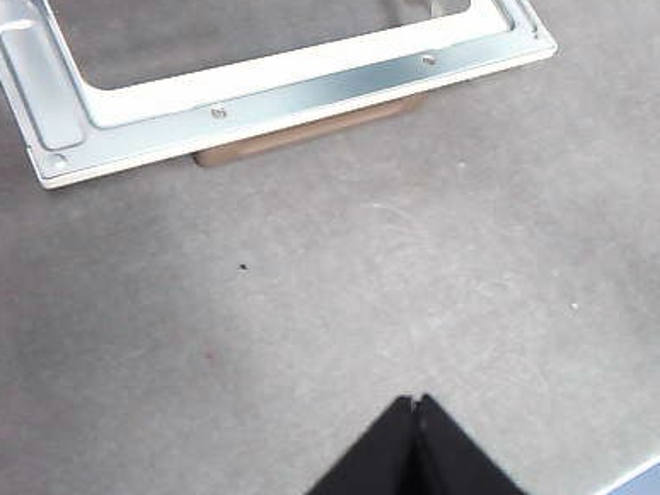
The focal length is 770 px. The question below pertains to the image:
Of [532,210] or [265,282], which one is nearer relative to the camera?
[265,282]

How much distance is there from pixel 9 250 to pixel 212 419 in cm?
12.3

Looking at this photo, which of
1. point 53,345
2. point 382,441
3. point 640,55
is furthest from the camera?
point 640,55

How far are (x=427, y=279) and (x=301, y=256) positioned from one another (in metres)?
0.07

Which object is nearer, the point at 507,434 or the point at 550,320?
the point at 507,434

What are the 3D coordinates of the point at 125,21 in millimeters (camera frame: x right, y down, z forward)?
(-112, -125, 447)

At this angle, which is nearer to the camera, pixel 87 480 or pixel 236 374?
pixel 87 480

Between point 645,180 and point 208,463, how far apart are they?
0.31 meters

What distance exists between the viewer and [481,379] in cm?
39.6

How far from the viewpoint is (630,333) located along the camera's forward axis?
42.5cm

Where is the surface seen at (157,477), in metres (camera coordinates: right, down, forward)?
(-0.075, 0.101, 0.348)

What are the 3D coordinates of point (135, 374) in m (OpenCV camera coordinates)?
(-0.088, 0.058, 0.365)

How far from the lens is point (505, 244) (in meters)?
0.43

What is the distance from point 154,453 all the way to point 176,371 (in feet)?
0.12

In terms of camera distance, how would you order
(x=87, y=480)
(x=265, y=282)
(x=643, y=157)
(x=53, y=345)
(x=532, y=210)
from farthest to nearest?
1. (x=643, y=157)
2. (x=532, y=210)
3. (x=265, y=282)
4. (x=53, y=345)
5. (x=87, y=480)

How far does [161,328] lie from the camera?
1.235 feet

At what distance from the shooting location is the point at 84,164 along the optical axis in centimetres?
35.8

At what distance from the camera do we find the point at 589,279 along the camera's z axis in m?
0.43

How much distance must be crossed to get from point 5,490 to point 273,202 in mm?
181

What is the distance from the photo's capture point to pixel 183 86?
1.265 ft

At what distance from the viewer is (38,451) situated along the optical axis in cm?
34.4

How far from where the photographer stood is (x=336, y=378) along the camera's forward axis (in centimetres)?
38.2

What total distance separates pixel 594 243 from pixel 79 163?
11.13 inches
